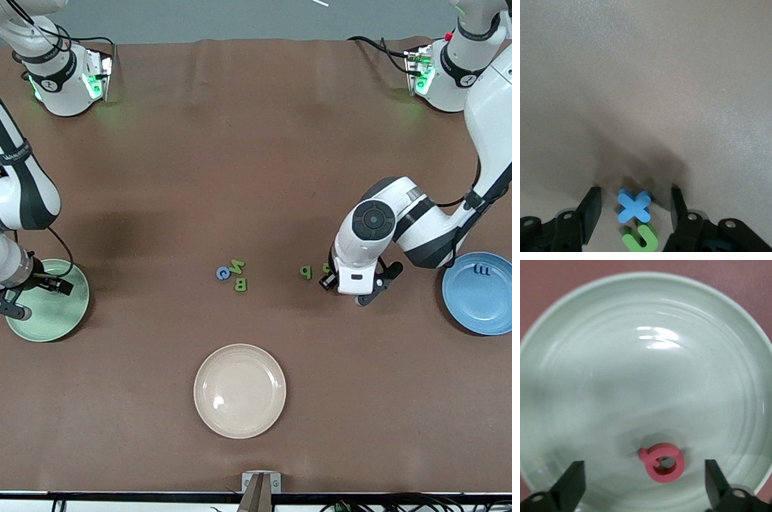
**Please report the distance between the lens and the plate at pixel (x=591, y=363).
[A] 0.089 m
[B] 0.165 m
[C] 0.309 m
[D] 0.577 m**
[B] 0.165 m

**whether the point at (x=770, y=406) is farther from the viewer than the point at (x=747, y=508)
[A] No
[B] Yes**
[B] Yes

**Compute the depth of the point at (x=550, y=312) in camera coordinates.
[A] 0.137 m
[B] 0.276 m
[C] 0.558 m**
[A] 0.137 m

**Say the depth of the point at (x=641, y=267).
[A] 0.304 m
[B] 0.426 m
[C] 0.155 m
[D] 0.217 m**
[C] 0.155 m

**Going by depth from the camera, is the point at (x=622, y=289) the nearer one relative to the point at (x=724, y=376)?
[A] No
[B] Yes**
[B] Yes

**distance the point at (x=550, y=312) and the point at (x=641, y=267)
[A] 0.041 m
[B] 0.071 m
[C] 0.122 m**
[B] 0.071 m

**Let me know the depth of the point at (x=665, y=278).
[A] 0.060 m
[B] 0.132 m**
[B] 0.132 m

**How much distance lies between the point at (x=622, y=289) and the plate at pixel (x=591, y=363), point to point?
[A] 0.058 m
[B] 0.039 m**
[A] 0.058 m

